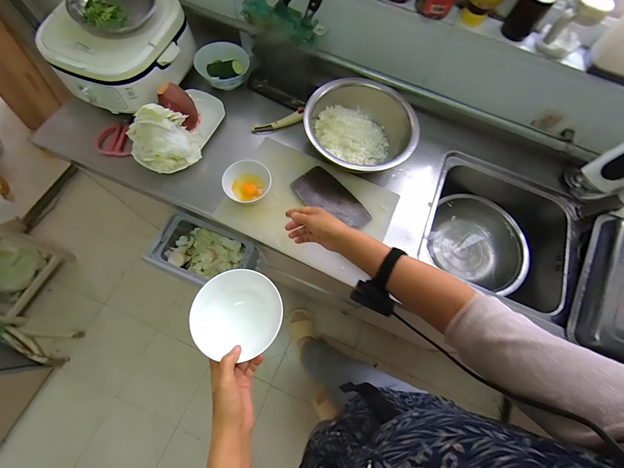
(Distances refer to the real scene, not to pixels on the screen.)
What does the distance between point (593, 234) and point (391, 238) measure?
53.9cm

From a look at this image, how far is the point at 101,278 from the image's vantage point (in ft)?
5.013

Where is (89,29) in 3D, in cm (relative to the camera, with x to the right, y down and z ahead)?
(-60.0, -55.3, 72.9)

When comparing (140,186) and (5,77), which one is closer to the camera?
(140,186)

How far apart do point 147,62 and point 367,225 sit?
72.5cm

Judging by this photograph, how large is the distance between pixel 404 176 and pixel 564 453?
66.1cm

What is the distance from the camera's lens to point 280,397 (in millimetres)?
1346

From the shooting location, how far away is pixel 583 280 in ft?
2.267

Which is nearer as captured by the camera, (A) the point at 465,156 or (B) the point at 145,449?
(A) the point at 465,156

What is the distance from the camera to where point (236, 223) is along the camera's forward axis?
2.267 ft

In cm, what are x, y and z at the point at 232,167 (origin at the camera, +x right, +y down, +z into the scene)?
(-19.7, -16.5, 66.9)

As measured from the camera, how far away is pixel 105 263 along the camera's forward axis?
5.009ft

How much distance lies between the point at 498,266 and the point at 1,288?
7.532 feet

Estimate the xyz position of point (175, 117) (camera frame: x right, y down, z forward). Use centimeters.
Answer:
(-36.2, -30.9, 71.8)

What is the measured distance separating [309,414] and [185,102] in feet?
4.626

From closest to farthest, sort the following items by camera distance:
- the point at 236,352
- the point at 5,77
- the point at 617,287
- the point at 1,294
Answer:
the point at 236,352
the point at 617,287
the point at 1,294
the point at 5,77

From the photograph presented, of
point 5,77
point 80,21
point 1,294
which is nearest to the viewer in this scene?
point 80,21

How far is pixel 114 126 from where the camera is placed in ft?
2.642

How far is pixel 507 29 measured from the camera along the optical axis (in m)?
0.704

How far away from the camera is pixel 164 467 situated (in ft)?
4.173

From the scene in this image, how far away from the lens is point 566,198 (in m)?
0.798

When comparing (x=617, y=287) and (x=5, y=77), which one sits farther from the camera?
(x=5, y=77)

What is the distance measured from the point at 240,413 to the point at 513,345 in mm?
354
